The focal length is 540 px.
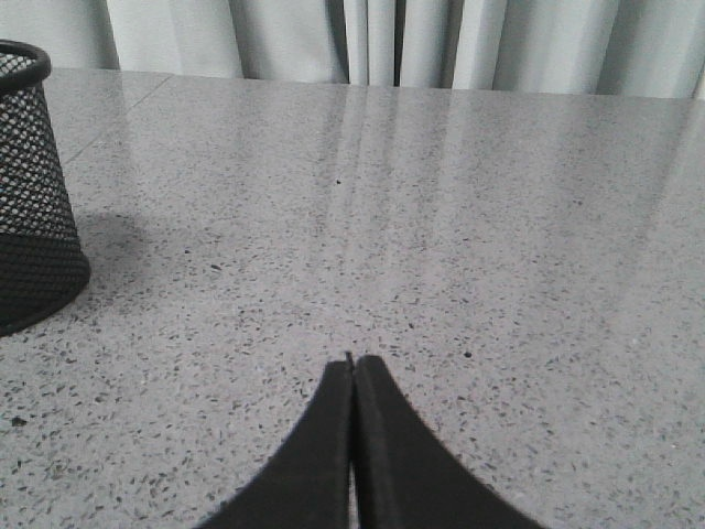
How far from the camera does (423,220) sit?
0.315 metres

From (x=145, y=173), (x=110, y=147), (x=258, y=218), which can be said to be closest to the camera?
(x=258, y=218)

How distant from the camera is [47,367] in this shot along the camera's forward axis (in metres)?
0.202

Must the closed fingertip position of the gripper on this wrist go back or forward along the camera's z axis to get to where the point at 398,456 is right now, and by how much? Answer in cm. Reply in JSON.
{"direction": "back", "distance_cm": 4.1}

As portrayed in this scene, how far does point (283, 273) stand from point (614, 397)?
5.91 inches

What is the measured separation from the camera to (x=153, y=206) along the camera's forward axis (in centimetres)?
31.4

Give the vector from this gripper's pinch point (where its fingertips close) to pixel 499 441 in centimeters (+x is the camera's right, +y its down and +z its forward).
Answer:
(4.8, 3.2, 6.6)

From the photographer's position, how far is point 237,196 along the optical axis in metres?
0.330

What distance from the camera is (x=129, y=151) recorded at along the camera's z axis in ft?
1.253

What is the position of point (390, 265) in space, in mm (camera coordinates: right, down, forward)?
(17, 6, 272)

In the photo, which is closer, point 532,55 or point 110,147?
point 110,147

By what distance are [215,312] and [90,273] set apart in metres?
0.068

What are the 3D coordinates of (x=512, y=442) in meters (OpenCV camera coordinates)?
(0.053, 0.064, 0.183)

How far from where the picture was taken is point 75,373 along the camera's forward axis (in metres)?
0.200

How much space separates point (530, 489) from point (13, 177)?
0.206 m

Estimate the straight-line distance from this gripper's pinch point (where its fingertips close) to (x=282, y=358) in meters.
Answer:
0.099

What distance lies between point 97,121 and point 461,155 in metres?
0.287

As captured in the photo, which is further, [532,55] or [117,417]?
[532,55]

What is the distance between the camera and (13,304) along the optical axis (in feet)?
0.700

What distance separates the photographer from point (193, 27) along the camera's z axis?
539 mm

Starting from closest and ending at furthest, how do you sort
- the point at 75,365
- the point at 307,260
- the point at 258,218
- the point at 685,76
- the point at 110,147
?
the point at 75,365 → the point at 307,260 → the point at 258,218 → the point at 110,147 → the point at 685,76

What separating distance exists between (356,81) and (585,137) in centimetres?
24.6

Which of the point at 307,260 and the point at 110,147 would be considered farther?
the point at 110,147

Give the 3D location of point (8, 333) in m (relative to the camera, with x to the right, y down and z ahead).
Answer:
(-0.138, 0.032, 0.215)

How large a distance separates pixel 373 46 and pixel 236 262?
37.8 cm

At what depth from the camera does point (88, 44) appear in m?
0.564

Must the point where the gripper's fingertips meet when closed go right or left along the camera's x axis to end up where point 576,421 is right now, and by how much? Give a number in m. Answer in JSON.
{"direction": "right", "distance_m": 0.077}
